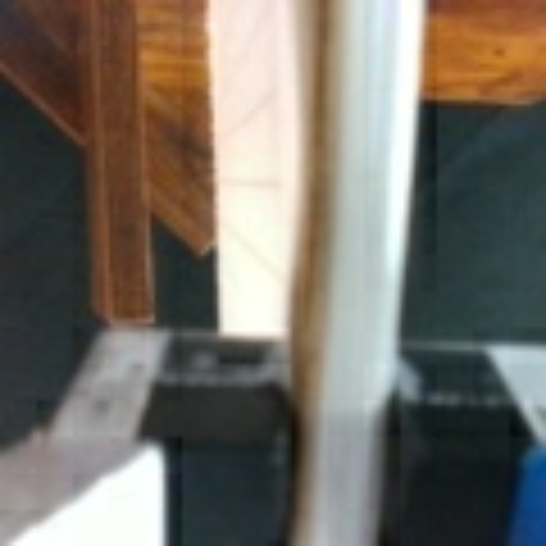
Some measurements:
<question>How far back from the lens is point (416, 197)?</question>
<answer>roughly 0.579 meters</answer>
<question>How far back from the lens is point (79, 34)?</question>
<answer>roughly 0.305 meters</answer>
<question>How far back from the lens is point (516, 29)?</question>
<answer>roughly 0.294 meters</answer>
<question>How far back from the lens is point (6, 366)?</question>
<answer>roughly 0.632 meters</answer>
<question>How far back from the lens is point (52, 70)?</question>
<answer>roughly 0.339 meters</answer>
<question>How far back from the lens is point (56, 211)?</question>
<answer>roughly 0.601 meters</answer>
